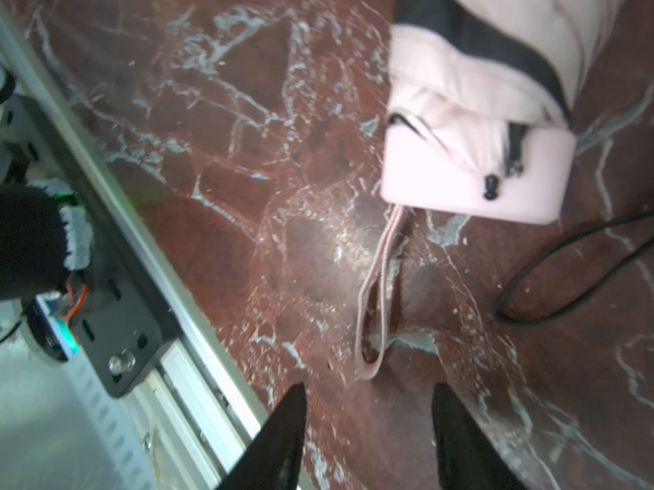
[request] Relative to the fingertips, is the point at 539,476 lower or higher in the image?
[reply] lower
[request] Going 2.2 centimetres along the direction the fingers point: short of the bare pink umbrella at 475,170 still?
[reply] nope
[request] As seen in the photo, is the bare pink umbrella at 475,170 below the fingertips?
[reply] nope
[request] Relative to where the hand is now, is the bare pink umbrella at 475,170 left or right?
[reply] right
